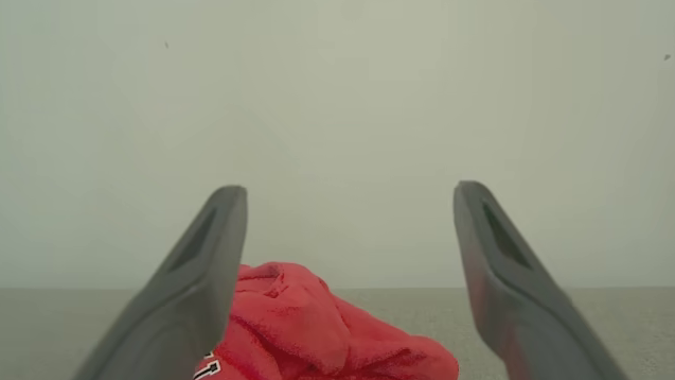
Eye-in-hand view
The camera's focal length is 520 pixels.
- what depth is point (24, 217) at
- Somewhere near 734 mm.
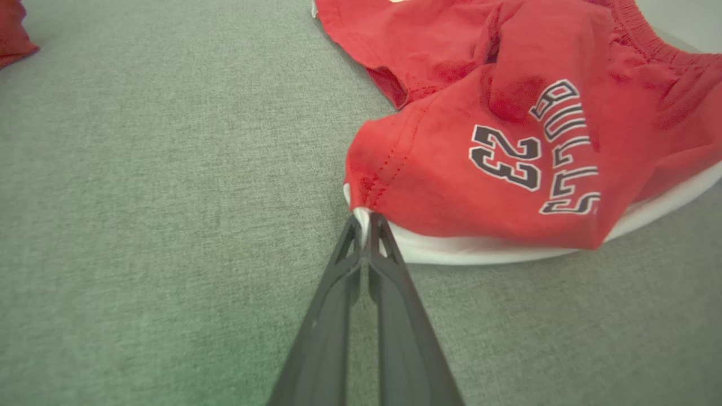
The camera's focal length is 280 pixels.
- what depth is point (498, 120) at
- Somewhere near 142 mm.
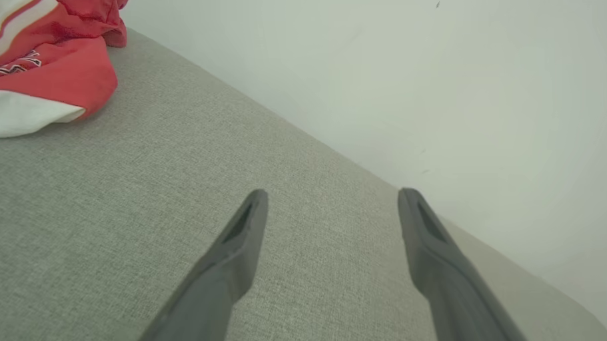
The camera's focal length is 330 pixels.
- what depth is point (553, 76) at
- Somewhere near 536 mm.
